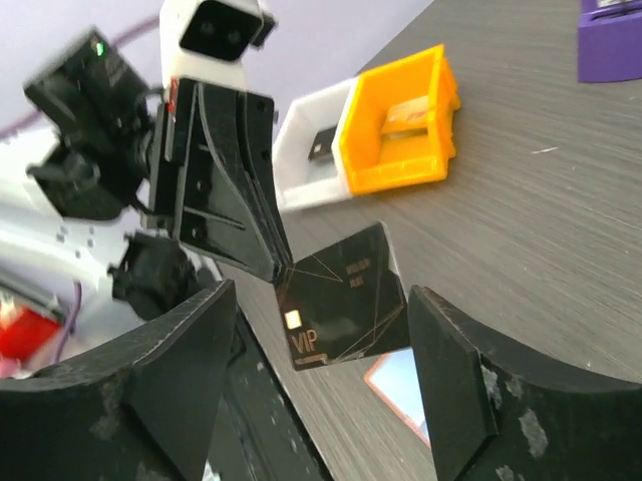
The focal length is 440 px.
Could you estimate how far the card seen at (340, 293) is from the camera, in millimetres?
193
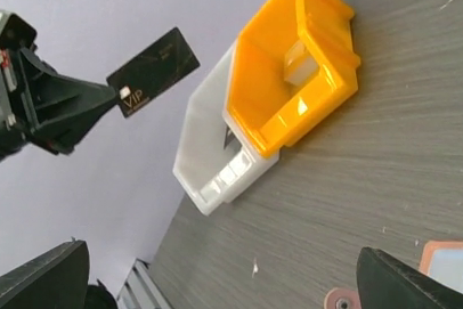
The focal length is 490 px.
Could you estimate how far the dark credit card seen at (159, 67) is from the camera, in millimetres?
449
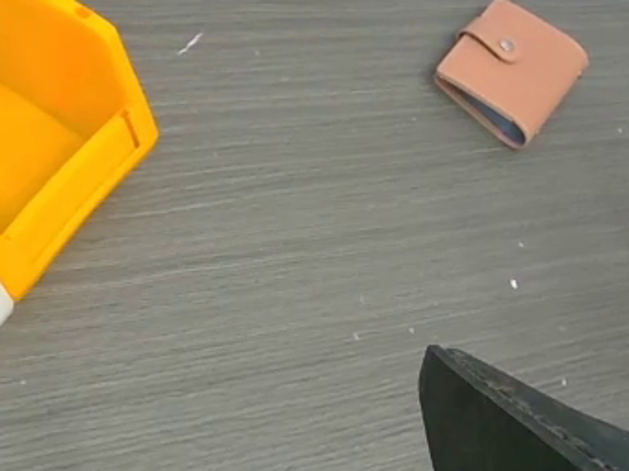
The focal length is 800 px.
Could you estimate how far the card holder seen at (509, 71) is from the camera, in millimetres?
525
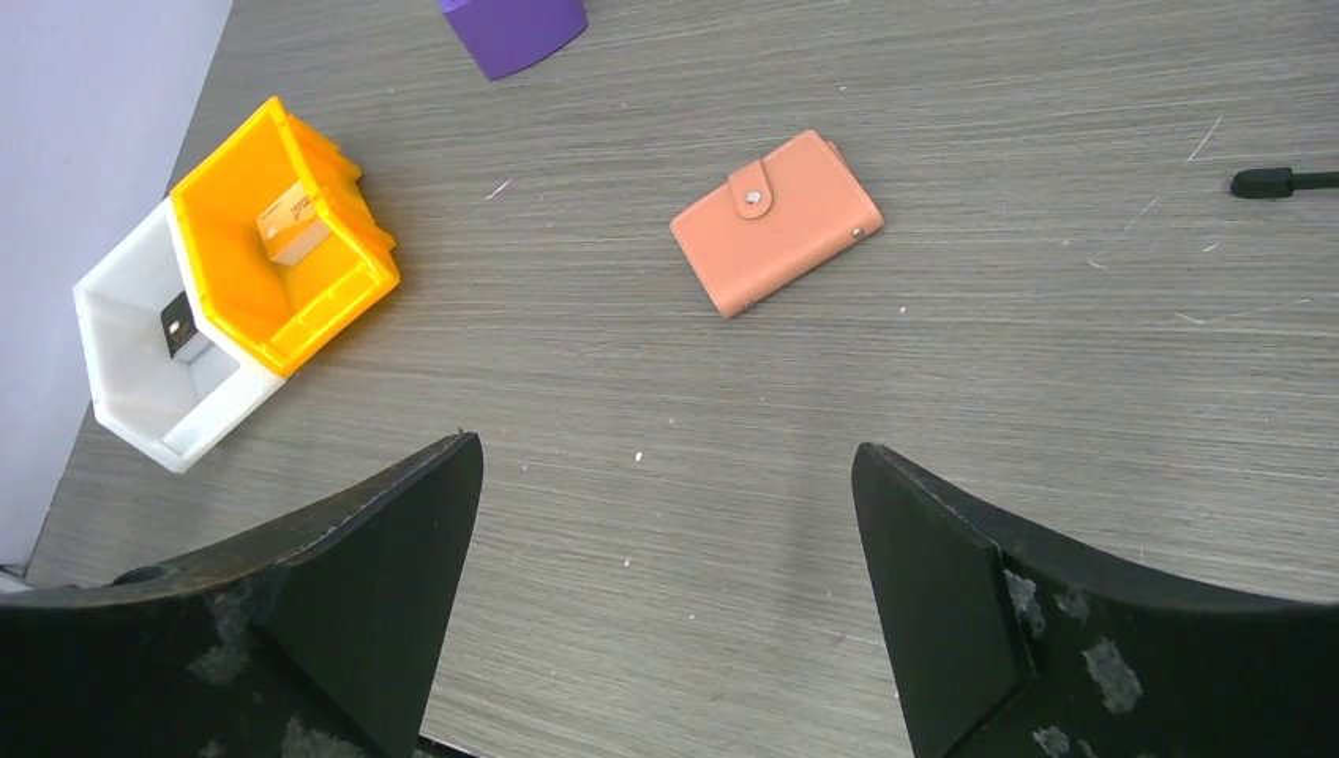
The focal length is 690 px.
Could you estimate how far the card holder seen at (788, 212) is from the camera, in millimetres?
395
